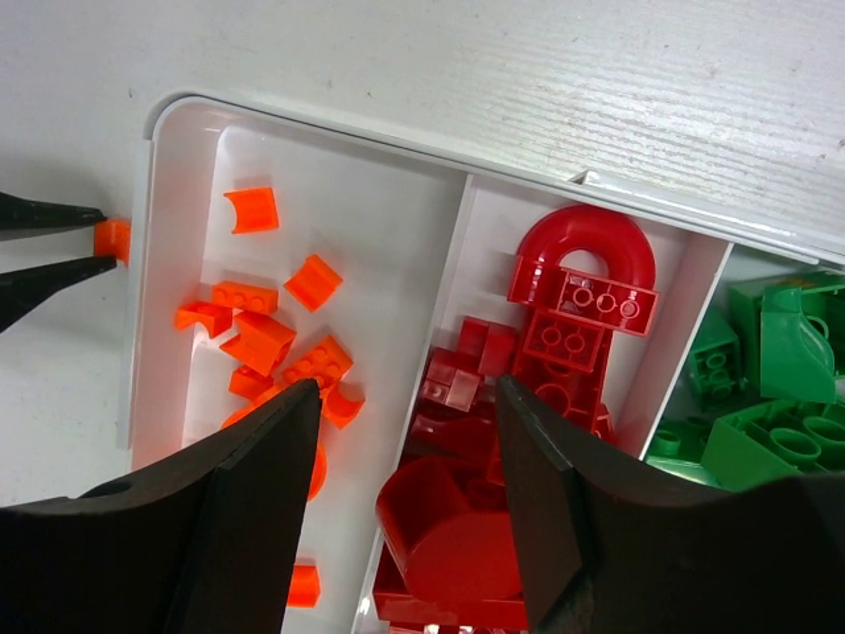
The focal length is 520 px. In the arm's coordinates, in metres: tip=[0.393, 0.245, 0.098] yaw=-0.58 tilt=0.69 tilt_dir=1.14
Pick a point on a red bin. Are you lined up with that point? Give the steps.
Red bin: pixel (489, 264)
Where the gripper would land if lowered straight down: (423, 355)
Gap right in the picture: about 0.023 m
Gap up in the picture: about 0.029 m
Picture right, in the arm's axes = (cos(yaw), sin(yaw)) = (cos(-0.58), sin(-0.58)) = (0.836, -0.548)
Picture up, in the arm's axes = (-sin(yaw), cos(yaw)) = (0.548, 0.836)
Move = gap right * picture right + gap up * picture up = 0.023 * (0.836, -0.548) + 0.029 * (0.548, 0.836) = (0.035, 0.012) m
New position = tip + move = (0.393, 0.245) + (0.035, 0.012) = (0.428, 0.257) m
Length of the move = sqrt(0.035^2 + 0.012^2) = 0.037 m
Lined up (within 0.02 m)? 0.037 >= 0.02, so no
